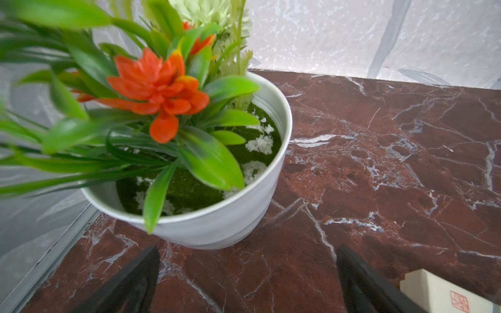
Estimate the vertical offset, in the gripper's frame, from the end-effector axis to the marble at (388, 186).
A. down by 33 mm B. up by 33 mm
A
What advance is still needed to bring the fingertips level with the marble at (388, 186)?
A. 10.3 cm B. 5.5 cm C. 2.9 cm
A
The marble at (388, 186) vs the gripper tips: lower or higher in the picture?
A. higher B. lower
A
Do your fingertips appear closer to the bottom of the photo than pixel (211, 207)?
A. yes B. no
A
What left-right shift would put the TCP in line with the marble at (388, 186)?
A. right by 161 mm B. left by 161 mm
A
